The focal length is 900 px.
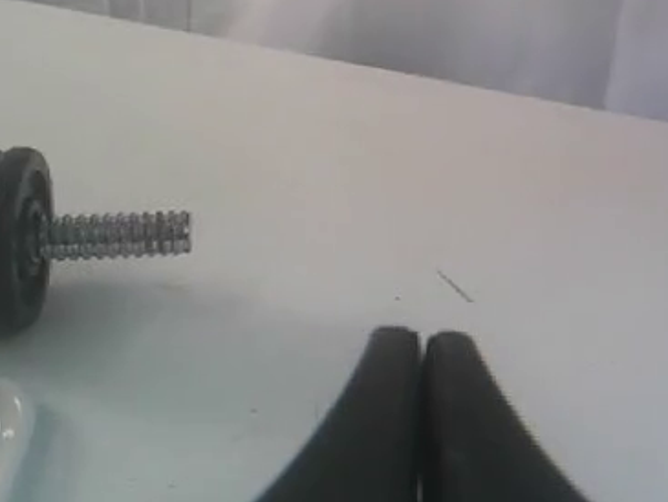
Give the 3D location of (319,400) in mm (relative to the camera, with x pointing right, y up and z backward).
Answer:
(-6, -71, -446)

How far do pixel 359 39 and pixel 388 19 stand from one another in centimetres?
3.5

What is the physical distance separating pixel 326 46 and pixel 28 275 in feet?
1.31

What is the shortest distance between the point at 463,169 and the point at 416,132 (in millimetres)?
55

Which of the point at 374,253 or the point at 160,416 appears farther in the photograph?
the point at 374,253

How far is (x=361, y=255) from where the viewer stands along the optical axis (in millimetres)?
529

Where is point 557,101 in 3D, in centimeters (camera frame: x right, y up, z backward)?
(17.5, 11.6, -69.0)

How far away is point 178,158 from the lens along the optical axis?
0.62 metres

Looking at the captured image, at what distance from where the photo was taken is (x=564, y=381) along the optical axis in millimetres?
448

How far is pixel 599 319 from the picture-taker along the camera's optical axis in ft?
1.59

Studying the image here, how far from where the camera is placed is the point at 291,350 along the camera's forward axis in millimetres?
473

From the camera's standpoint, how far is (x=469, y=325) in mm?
482

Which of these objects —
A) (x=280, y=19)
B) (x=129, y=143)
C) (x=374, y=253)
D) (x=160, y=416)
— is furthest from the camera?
(x=280, y=19)

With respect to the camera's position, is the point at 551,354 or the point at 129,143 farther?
the point at 129,143

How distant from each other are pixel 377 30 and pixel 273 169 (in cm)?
21.2

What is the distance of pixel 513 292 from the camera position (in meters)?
0.50

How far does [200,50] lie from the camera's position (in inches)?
29.42

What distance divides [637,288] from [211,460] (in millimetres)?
249

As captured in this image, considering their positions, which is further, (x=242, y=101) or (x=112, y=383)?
(x=242, y=101)

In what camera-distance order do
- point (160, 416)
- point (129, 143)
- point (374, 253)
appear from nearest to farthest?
point (160, 416) → point (374, 253) → point (129, 143)

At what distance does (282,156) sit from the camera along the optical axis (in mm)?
615

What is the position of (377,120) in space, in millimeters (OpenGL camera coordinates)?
(32, 96, -656)

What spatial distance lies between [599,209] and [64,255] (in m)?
0.32
